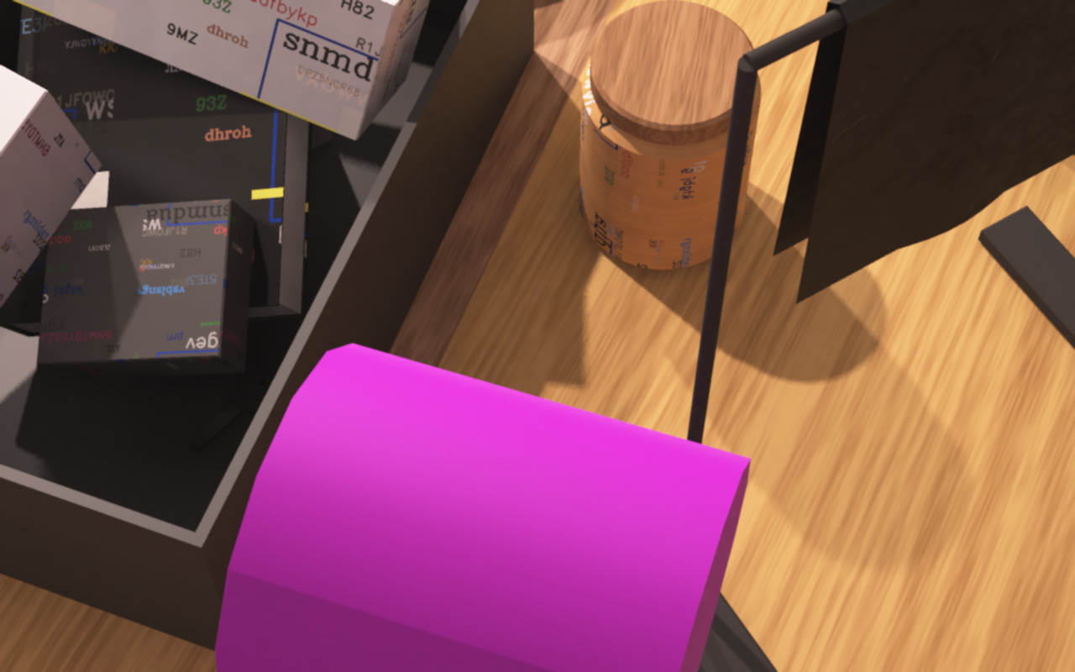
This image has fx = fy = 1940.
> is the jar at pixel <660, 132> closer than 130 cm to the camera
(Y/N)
Y
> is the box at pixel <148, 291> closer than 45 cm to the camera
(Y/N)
N
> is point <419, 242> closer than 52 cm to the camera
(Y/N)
N
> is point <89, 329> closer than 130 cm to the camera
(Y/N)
Y
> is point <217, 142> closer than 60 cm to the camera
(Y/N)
N
